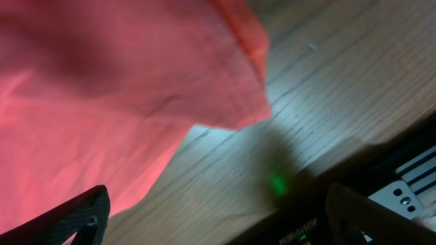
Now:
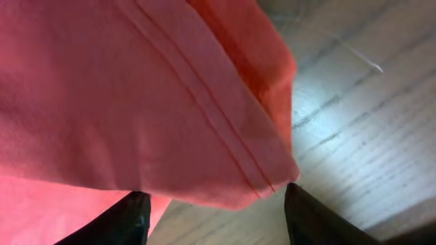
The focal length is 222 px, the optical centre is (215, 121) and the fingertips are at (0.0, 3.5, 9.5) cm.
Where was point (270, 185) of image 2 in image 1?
[254, 115]
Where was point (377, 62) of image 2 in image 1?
[313, 43]
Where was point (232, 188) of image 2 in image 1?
[231, 115]
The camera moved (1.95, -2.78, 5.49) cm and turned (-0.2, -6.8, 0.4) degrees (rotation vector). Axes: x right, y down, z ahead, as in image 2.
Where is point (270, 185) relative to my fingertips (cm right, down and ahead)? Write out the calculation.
Match in image 1: (254, 115)
Lens distortion: small
Corrected for the turn = (254, 115) rotated by (0.2, 6.8, -0.4) degrees = (282, 114)
Disparity in y = 114 - 185 = -71 px
Pixels from centre = 114 - 121 = -7 px
Depth = (focal length * move down - pixels from centre * move ahead) / disparity = (222 * (-2.78) - (-7) * 5.49) / (-71) = (-617.16 - (-38.43)) / (-71) = -578.73 / (-71) = 8.2 cm
Right of the camera = (x - centre x) * depth / focal length = (270 - 215) * 8.2 / 222 = 2.0 cm
Down from the camera = (y - centre y) * depth / focal length = (185 - 121) * 8.2 / 222 = 2.4 cm
From the fingertips = (right, down, depth) - fingertips = (2.0, 2.4, 8.2) - (0.0, 3.5, 9.5) = (2.0, -1.1, -1.3) cm
Between the fingers? maybe
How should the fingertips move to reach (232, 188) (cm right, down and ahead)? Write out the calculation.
Match in image 1: (231, 115)
Lens distortion: small
Corrected for the turn = (231, 115) rotated by (0.2, 6.8, -0.4) degrees = (258, 114)
Disparity in y = 114 - 188 = -74 px
Pixels from centre = 114 - 121 = -7 px
Depth = (focal length * move down - pixels from centre * move ahead) / disparity = (222 * (-2.78) - (-7) * 5.49) / (-74) = (-617.16 - (-38.43)) / (-74) = -578.73 / (-74) = 7.8 cm
Right of the camera = (x - centre x) * depth / focal length = (232 - 215) * 7.8 / 222 = 0.6 cm
Down from the camera = (y - centre y) * depth / focal length = (188 - 121) * 7.8 / 222 = 2.4 cm
From the fingertips = (right, down, depth) - fingertips = (0.6, 2.4, 7.8) - (0.0, 3.5, 9.5) = (0.6, -1.1, -1.7) cm
Between the fingers? maybe
